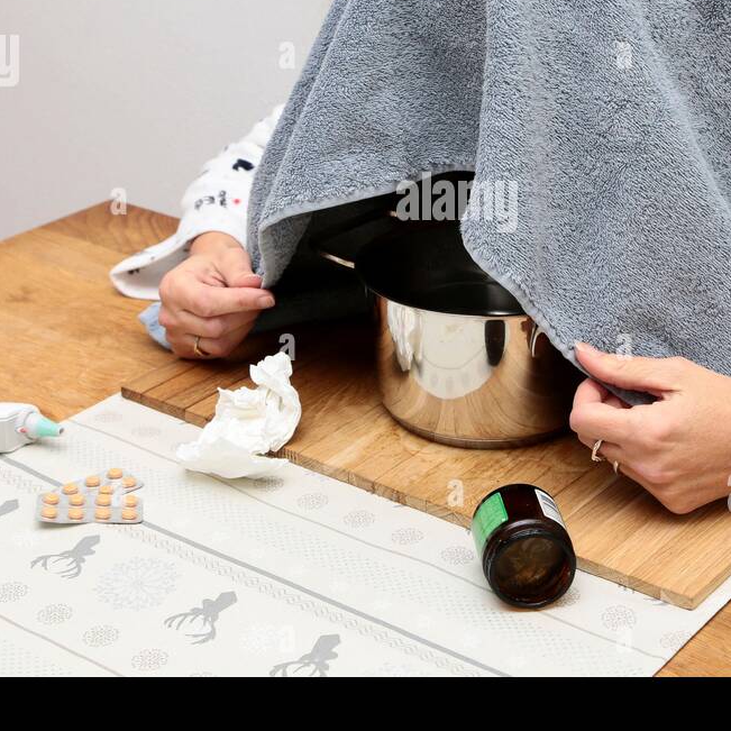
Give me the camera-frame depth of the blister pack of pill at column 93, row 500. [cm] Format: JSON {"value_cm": 154.6}
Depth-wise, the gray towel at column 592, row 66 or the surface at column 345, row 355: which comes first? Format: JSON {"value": "gray towel at column 592, row 66"}
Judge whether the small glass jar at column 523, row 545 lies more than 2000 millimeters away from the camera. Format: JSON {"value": false}
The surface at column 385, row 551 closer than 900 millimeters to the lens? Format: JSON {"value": false}
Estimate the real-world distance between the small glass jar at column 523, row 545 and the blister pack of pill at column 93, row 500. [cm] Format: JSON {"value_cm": 34.9}
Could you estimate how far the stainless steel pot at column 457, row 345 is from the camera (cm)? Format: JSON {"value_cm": 157.5}
